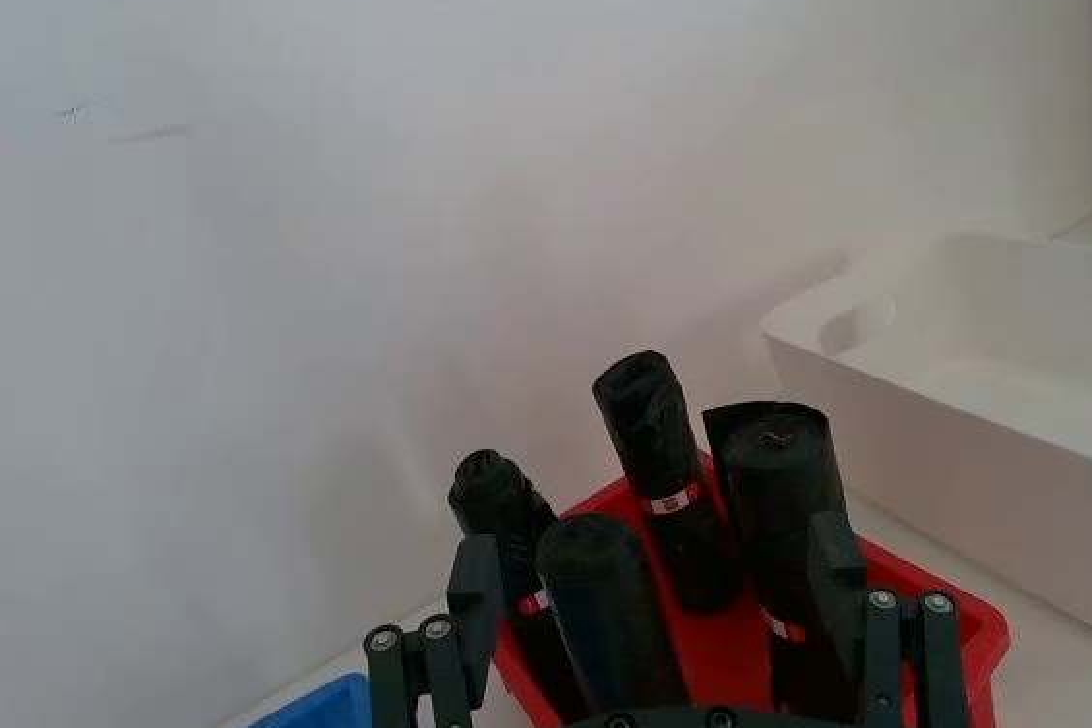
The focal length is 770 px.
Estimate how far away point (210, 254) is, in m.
0.437
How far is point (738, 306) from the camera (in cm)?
63.4
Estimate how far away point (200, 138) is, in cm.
42.5
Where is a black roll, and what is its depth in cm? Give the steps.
Pixel: (595, 570)
Edge pixels: (563, 634), (659, 599)
Span in pixels = sqrt((659 - 563)**2 + (634 - 599)**2) = 102 px
Real span ~ 3.9 cm
Depth = focal length * real span / span in pixels = 770 * 3.9 / 102 = 29.4 cm
